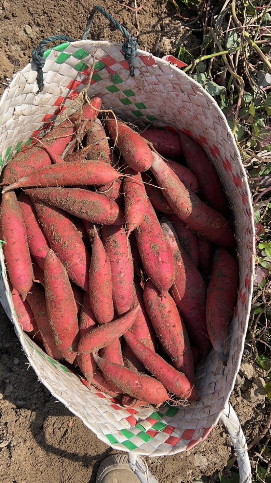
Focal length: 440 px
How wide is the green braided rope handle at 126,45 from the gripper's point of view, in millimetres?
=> about 135 millimetres
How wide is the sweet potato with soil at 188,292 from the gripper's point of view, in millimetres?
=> about 55 millimetres
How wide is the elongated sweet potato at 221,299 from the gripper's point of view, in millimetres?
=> about 44 millimetres
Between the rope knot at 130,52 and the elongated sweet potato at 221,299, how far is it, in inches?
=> about 14.7 inches
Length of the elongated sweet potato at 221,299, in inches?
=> about 6.8 inches
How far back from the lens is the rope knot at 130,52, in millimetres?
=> about 586 millimetres
